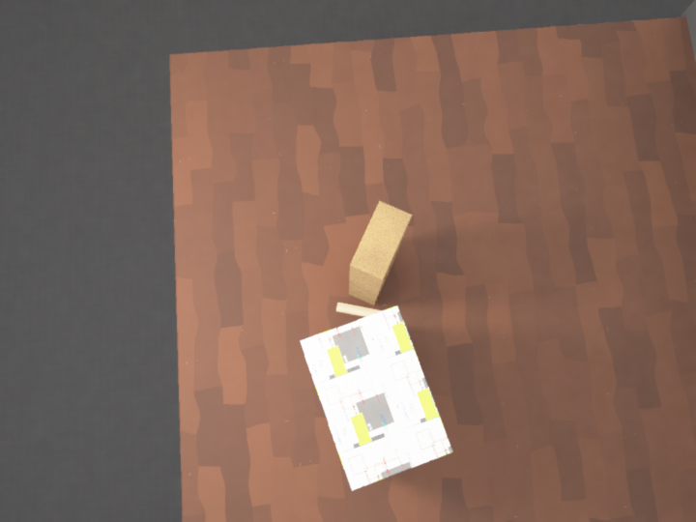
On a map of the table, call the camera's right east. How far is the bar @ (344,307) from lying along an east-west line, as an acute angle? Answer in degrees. 11 deg
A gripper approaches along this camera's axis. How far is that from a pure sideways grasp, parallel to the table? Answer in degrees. 79 deg
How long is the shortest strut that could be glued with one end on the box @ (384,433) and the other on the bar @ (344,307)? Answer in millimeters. 8 millimetres
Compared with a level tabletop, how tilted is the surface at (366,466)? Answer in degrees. 0 deg
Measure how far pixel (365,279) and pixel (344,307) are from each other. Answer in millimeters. 173 millimetres
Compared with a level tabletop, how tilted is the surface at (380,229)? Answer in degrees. 0 deg
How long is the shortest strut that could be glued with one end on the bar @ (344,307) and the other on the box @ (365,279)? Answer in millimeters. 7 millimetres
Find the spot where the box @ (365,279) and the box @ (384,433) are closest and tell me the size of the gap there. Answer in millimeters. 33 millimetres
